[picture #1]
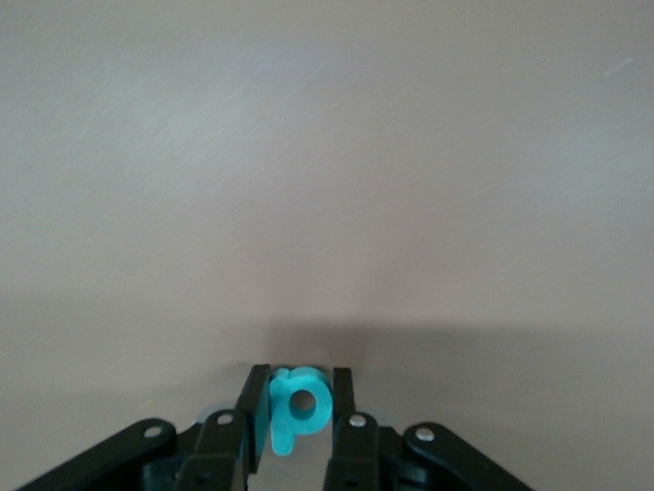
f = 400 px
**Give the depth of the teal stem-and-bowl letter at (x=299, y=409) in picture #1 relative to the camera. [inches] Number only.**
6.5

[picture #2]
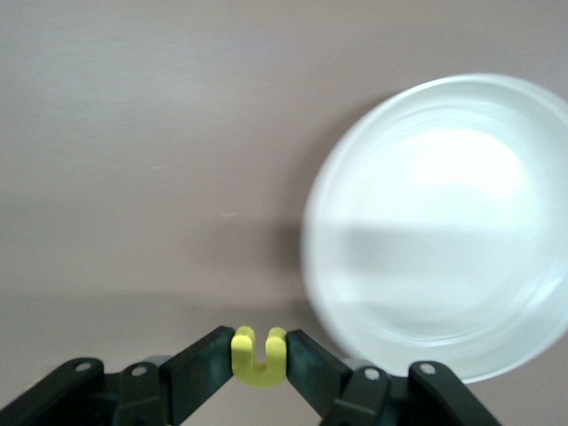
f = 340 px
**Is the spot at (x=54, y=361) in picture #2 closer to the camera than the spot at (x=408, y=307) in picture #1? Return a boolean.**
false

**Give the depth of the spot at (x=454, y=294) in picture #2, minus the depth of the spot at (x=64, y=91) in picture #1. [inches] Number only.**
3.0

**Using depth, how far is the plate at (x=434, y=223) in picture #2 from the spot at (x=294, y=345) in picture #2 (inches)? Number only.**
5.8

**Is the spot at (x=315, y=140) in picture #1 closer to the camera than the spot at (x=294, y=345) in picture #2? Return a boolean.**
false

